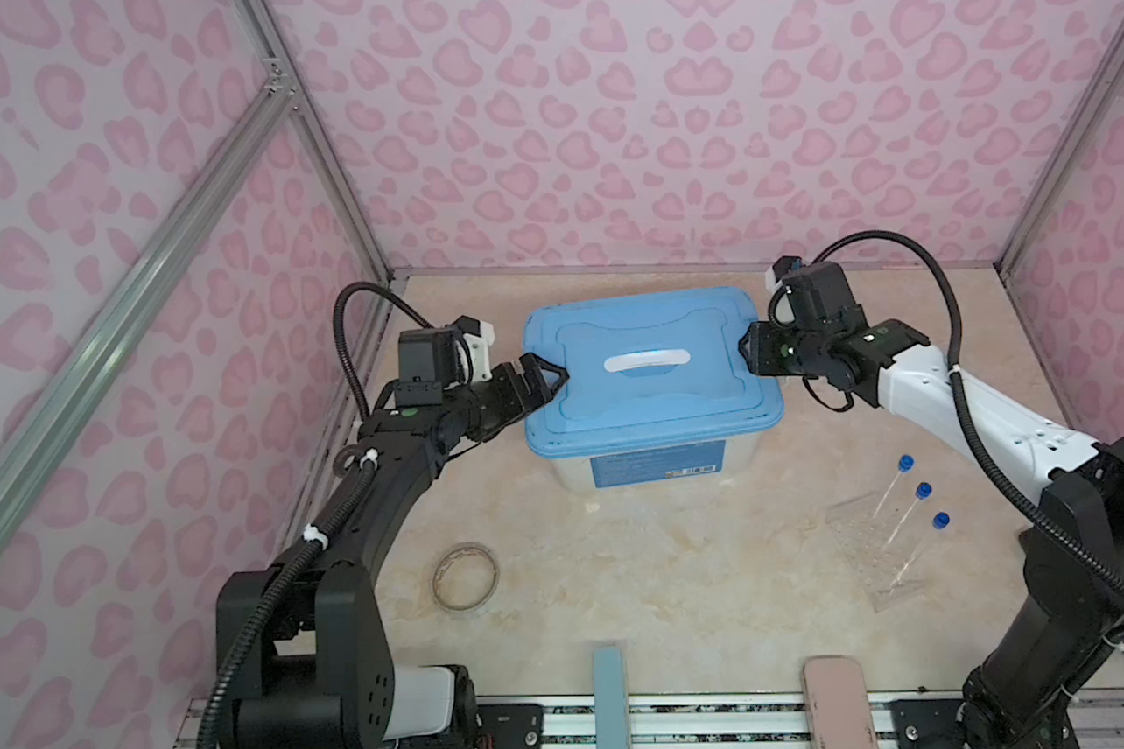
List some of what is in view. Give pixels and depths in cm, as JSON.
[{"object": "white plastic bin", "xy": [724, 457], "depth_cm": 91.1}, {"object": "clear tape roll", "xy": [466, 544], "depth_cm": 89.3}]
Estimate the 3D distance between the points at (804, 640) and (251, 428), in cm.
79.1
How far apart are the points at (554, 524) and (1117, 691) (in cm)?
72.5
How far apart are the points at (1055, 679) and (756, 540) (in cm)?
39.2
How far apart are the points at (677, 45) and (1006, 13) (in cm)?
45.9
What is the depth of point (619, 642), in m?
0.821
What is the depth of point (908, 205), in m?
1.167
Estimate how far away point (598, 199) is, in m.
1.149
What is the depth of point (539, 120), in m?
1.031
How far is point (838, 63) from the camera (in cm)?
97.0
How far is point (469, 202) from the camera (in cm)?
115.1
